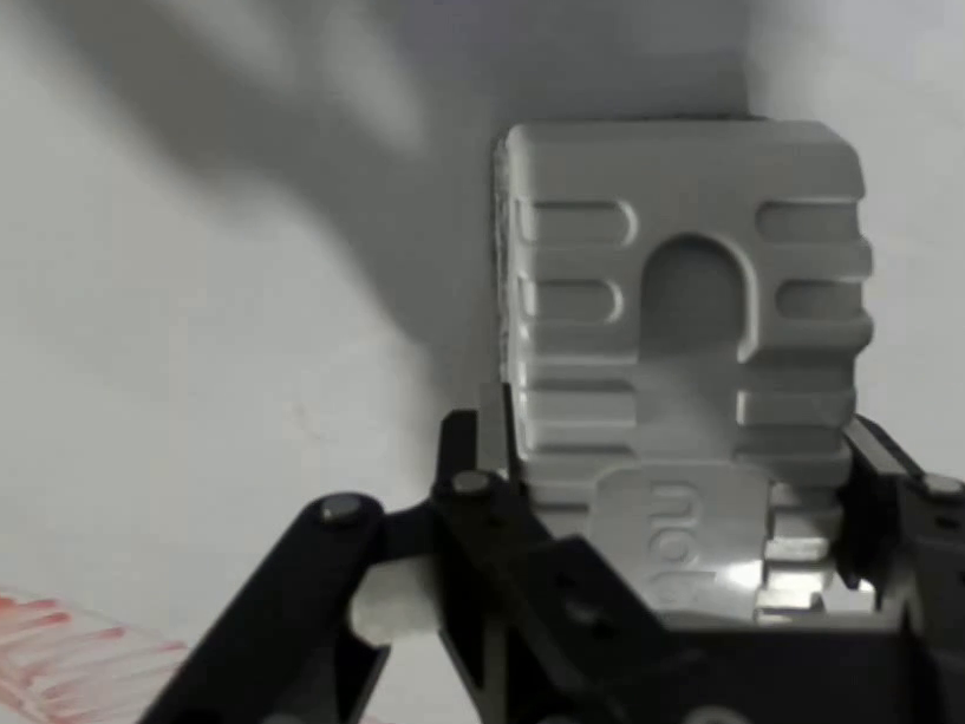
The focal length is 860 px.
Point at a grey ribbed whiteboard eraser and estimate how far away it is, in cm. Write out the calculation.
Pixel: (684, 254)
Edges: (683, 121), (683, 610)
Span in pixels = 610 - 121 = 489 px
Physical span ≈ 8.2 cm
Depth = focal length × physical span / span in pixels = 860 × 8.2 / 489 = 14.4 cm
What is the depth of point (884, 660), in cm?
9.6
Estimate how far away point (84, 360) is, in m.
0.186
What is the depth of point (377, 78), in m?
0.159
